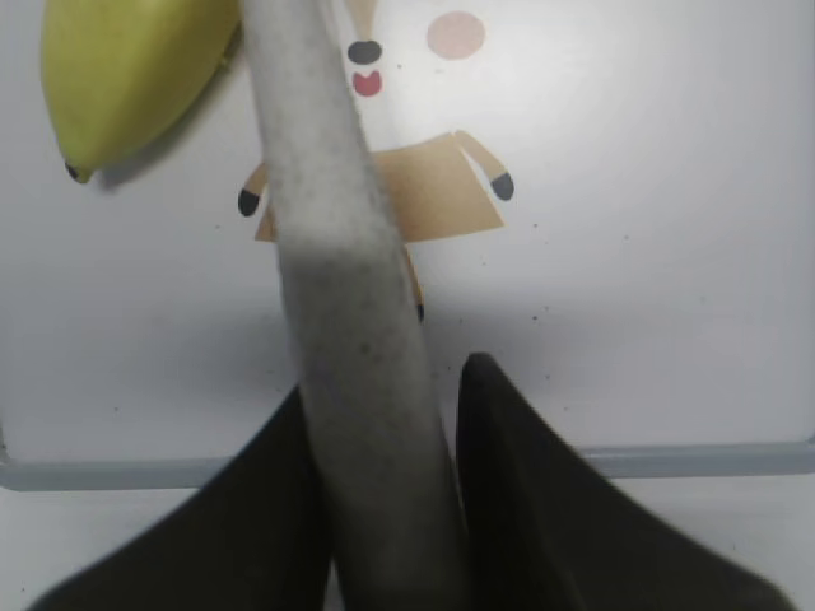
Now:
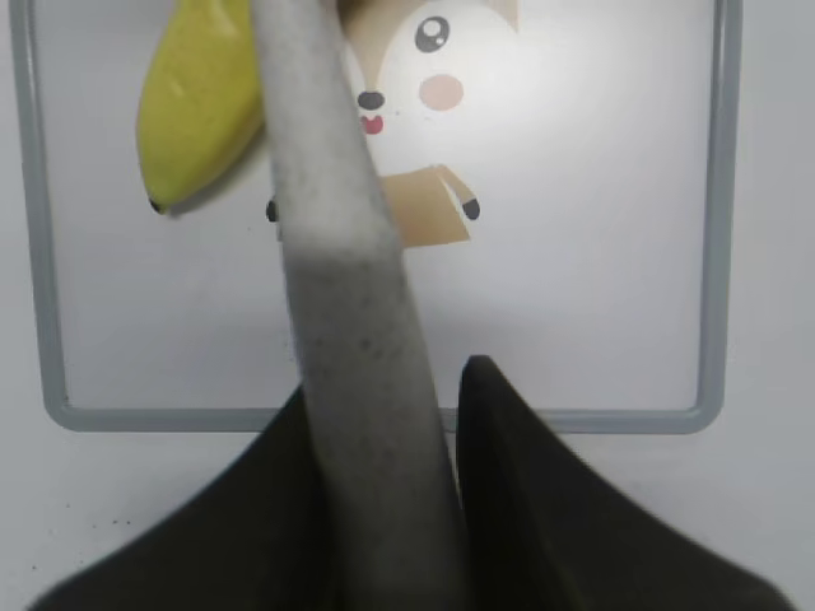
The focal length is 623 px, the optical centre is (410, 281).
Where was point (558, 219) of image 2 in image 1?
[617, 195]
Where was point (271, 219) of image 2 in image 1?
[247, 213]
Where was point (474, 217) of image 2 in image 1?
[506, 197]
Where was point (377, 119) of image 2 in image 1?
[374, 75]
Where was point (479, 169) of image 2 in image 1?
[510, 135]
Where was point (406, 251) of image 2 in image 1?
[418, 244]
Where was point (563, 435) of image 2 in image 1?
[634, 478]
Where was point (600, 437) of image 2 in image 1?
[683, 479]
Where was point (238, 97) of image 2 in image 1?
[184, 44]
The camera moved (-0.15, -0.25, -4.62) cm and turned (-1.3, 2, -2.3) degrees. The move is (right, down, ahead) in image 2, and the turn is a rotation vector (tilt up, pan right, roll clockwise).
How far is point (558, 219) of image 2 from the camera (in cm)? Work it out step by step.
Match in image 1: (617, 195)
Lens distortion: small
Without the rotation = (617, 195) rotated by (1.3, -2, 2.3) degrees = (597, 189)
Parallax in x = 597 − 558 = 39 px
Pixels from centre = 597 − 410 = 187 px
Depth = (focal length × move right − pixels from centre × move ahead) / parallax = (623 × (-0.15) − 187 × (-4.62)) / 39 = (-93.45 − (-863.94)) / 39 = 770.49 / 39 = 19.8 cm
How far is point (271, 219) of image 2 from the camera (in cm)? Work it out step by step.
Match in image 1: (247, 213)
Lens distortion: small
Without the rotation = (247, 213) rotated by (1.3, -2, 2.3) degrees = (226, 191)
Parallax in x = 226 − 271 = -45 px
Pixels from centre = 226 − 410 = -184 px
Depth = (focal length × move right − pixels from centre × move ahead) / parallax = (623 × (-0.15) − (-184) × (-4.62)) / (-45) = (-93.45 − 850.08) / (-45) = -943.53 / (-45) = 21.0 cm
